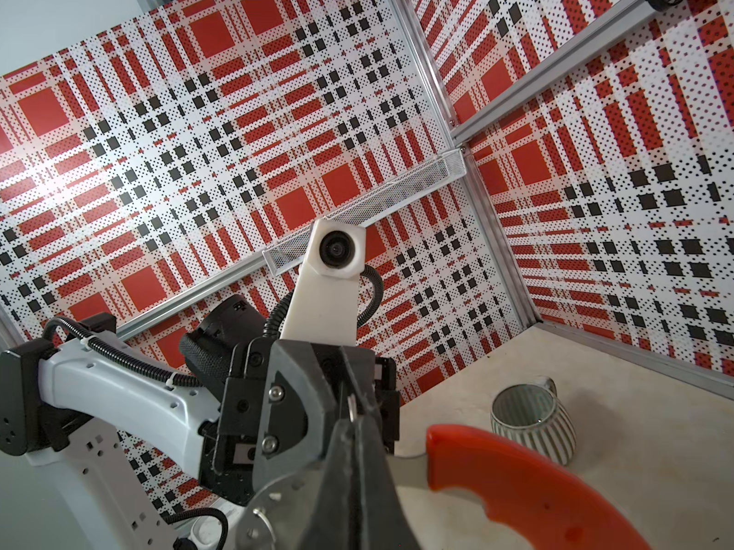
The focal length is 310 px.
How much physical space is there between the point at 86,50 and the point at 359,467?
0.89 meters

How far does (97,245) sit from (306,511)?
2.480ft

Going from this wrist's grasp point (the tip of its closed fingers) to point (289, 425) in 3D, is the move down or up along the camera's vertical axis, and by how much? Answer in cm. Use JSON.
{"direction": "down", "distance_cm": 1.8}

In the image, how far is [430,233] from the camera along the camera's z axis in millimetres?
755

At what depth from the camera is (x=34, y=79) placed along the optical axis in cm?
57.6

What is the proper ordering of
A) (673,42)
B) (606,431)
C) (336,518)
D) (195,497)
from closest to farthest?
(336,518), (673,42), (606,431), (195,497)

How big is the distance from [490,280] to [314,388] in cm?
74.6

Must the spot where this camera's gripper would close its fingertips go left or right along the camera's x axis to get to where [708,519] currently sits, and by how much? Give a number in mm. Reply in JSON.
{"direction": "right", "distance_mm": 334}

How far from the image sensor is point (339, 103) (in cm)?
68.8

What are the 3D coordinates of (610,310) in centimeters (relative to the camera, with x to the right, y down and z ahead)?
(45.1, 6.1, 59.4)

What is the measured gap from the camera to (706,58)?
0.32 m

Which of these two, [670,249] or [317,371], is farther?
[670,249]

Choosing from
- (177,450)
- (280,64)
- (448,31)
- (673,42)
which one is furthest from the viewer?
(280,64)

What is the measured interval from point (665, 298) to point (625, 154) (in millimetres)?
223

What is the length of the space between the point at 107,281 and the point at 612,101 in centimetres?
92.8

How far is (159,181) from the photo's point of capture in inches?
24.80

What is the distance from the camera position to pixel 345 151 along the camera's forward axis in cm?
70.0

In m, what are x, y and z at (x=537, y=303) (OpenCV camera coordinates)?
(0.417, 0.064, 0.775)

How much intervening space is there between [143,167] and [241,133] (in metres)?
0.21

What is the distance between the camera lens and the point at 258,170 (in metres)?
0.67

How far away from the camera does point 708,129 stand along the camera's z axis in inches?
13.71

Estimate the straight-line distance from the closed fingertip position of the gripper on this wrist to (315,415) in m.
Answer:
0.03

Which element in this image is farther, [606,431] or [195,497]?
[195,497]

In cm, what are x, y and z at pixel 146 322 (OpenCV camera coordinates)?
(-46.7, 9.3, 63.2)

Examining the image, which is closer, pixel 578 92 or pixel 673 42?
pixel 673 42

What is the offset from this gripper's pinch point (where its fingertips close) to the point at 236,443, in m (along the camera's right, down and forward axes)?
(-0.066, 0.037, 0.070)

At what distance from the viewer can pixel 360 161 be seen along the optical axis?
2.324 feet
